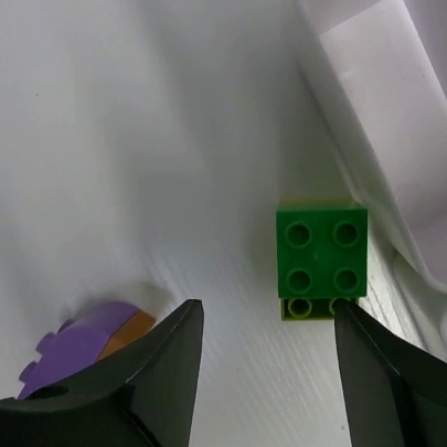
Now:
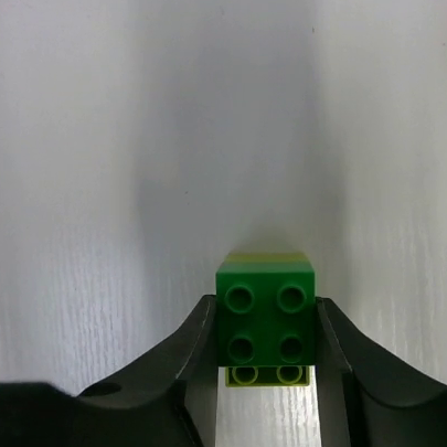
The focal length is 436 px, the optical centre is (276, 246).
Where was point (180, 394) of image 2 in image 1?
on the gripper
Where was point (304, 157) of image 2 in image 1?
[123, 15]
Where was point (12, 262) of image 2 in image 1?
out of view
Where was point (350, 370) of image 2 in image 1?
on the gripper
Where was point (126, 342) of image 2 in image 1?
[48, 245]
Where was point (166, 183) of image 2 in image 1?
[19, 91]
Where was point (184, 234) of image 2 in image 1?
[54, 130]
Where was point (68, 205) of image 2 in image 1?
out of view
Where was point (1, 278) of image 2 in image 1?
out of view
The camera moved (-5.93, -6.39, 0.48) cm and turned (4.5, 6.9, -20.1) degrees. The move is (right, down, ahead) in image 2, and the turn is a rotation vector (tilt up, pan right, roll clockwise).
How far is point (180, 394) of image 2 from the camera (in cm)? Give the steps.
Same point in image 1: it moves with the camera, so can't triangulate
Depth ≈ 7.8 cm
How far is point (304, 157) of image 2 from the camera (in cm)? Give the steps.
Same point in image 1: (123, 15)
Lens distortion: small
Corrected for the turn = (123, 15) rotated by (-4.5, -6.9, 20.1) degrees = (155, 2)
Shift in y = 2 − 157 = -155 px
Pixels from centre = 2 − 246 = -244 px
Depth = (focal length × move down − pixels from centre × move ahead) / shift = (436 × (-6.39) − (-244) × 0.48) / (-155) = (-2786.04 − (-117.12)) / (-155) = -2668.92 / (-155) = 17.2 cm
